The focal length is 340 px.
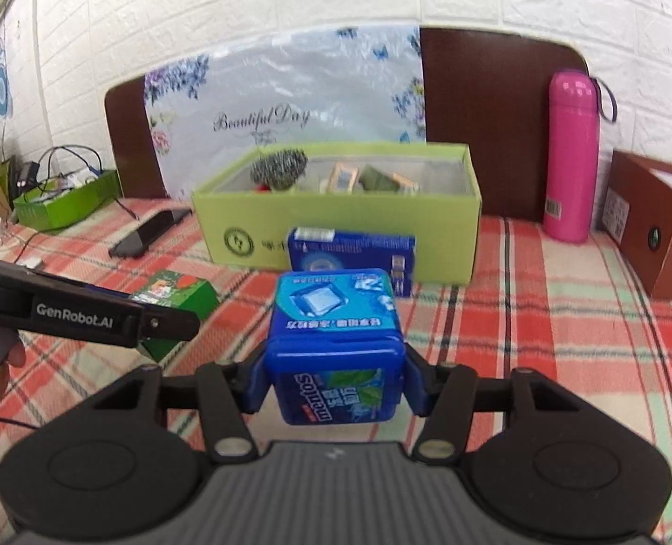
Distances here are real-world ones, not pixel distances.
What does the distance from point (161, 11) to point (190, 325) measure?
0.598 m

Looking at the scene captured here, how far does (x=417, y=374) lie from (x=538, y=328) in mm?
205

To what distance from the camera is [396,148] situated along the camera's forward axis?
0.396 metres

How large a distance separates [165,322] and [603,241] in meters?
0.455

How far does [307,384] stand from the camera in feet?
0.387

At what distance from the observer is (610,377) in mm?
193

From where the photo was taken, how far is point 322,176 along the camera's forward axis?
0.437 metres

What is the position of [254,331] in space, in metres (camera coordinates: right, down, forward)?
(-0.068, 0.050, 0.282)

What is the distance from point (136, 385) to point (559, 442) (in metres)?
0.099

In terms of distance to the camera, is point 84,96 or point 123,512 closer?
point 123,512

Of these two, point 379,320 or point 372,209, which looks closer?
point 379,320

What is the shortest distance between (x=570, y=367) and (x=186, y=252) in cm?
42.6

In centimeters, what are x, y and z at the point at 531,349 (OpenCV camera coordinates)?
(15.1, 6.1, 23.4)

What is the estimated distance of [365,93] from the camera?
0.400 meters

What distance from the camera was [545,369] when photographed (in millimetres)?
216

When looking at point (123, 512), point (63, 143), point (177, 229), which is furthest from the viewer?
point (63, 143)

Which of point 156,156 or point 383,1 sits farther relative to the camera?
point 156,156

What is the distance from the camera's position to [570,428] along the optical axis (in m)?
0.054

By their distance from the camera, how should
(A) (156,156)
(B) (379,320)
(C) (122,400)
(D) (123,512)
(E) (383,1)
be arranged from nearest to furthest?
(D) (123,512), (C) (122,400), (B) (379,320), (E) (383,1), (A) (156,156)

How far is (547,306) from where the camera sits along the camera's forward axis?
26.6 centimetres

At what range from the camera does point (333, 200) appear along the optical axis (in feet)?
0.943

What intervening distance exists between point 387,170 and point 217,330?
0.897ft

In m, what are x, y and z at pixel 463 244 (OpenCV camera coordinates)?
(0.108, -0.023, 0.279)
